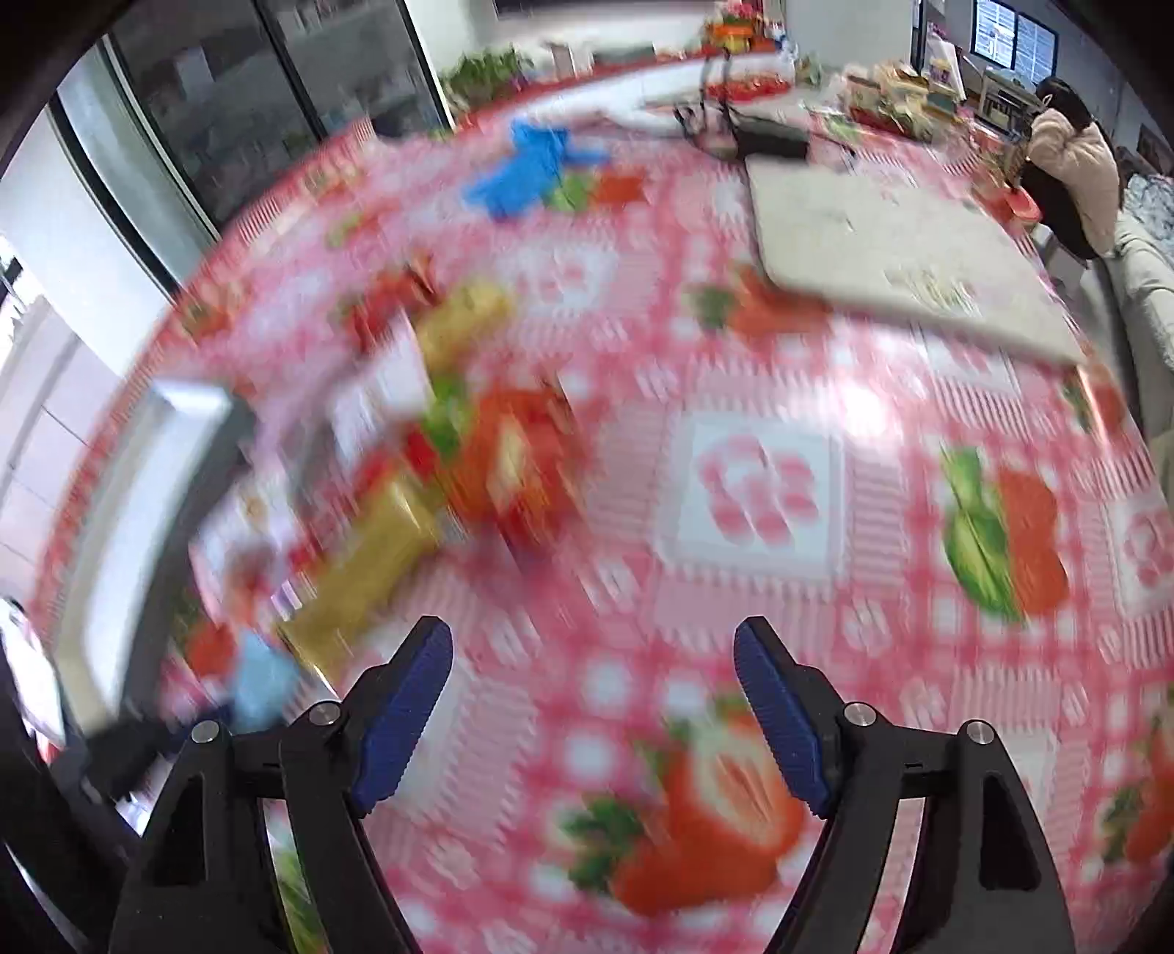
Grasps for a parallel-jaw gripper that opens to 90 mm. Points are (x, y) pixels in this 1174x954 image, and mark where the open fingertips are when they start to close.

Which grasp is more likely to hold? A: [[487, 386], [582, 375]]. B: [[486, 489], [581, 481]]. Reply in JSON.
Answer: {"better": "B", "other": "misses"}

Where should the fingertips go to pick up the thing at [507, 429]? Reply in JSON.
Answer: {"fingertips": [[481, 465], [588, 448]]}

